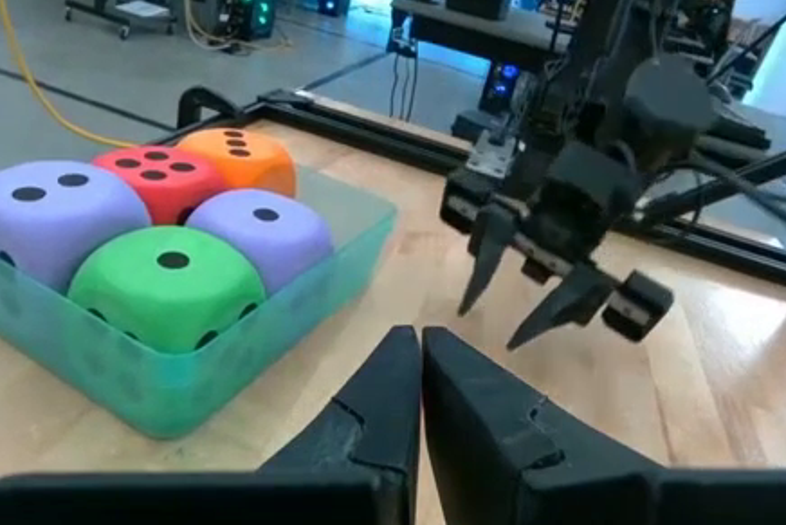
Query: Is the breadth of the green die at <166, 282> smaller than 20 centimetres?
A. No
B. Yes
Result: B
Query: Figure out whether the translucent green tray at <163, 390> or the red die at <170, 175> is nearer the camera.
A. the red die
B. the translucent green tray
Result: B
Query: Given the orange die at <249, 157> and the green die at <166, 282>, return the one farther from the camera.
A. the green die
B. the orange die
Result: B
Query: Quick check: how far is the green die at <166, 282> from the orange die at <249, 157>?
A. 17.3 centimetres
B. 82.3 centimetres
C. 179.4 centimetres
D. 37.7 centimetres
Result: A
